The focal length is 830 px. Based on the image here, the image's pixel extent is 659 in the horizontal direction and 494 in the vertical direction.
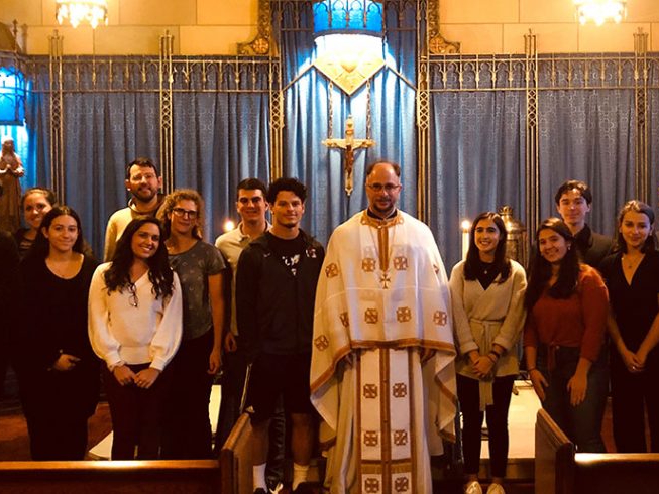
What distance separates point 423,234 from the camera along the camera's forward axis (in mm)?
3241

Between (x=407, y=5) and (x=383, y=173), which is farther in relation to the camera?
(x=407, y=5)

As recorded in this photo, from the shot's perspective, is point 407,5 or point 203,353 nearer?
point 203,353

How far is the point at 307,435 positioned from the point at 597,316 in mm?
1269

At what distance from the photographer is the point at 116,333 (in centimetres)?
318

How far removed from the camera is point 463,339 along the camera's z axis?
10.7 ft

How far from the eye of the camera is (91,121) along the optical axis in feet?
19.5

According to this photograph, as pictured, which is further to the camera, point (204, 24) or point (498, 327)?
point (204, 24)

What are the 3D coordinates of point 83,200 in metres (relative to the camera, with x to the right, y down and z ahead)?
(-1.74, -0.33, 5.97)

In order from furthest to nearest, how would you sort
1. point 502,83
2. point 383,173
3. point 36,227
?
point 502,83
point 36,227
point 383,173

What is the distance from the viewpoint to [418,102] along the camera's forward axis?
19.2 feet

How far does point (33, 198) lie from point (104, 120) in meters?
2.09

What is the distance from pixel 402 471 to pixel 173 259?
125cm

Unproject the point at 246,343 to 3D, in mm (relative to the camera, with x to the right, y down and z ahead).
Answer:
(-330, 386, 3341)

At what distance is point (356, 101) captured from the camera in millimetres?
5910

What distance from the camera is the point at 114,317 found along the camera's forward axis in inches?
125

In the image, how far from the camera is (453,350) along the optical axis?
317cm

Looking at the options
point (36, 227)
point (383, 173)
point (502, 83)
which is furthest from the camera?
point (502, 83)

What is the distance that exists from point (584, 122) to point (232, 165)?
2.52m

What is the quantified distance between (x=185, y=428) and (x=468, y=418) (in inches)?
44.9

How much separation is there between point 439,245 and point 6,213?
9.43 ft

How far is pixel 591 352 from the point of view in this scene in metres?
3.15

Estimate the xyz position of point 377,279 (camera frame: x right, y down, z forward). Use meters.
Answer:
(0.19, 0.13, 3.18)
